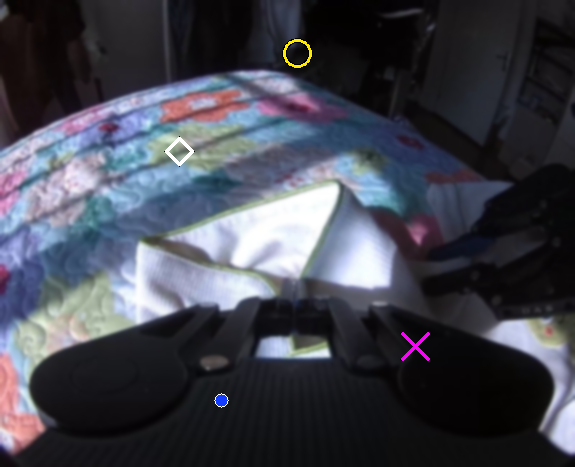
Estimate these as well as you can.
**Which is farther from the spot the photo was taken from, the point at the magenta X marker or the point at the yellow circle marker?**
point at the yellow circle marker

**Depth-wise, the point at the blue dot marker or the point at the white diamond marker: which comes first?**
point at the blue dot marker

